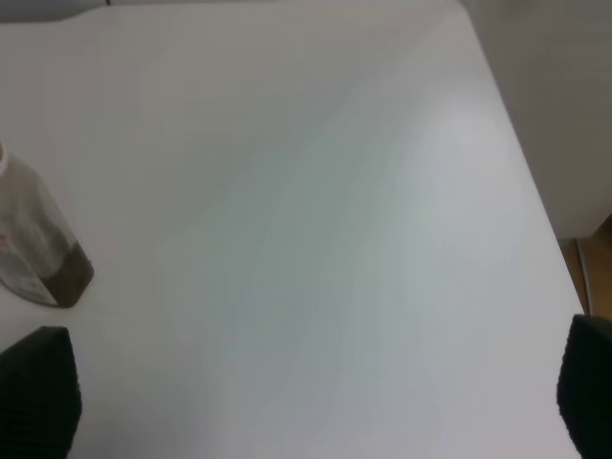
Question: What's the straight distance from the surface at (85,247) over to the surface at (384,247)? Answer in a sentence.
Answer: As the crow flies, the surface at (85,247) to the surface at (384,247) is 9.1 inches.

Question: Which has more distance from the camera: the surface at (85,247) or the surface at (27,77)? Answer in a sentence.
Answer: Ranking the surface at (27,77) and the surface at (85,247) by depth, the farther comes out as the surface at (27,77).

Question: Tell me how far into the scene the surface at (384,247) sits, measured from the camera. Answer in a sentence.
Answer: The z-distance from the camera to the surface at (384,247) is 18.5 inches.

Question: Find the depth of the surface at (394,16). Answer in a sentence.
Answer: The scene depth at the surface at (394,16) is 25.9 inches.

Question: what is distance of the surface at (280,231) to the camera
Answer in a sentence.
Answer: The surface at (280,231) appears at a camera distance of 18.3 inches.

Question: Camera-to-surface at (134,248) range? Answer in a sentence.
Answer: The camera's distance to the surface at (134,248) comes out to 17.4 inches.

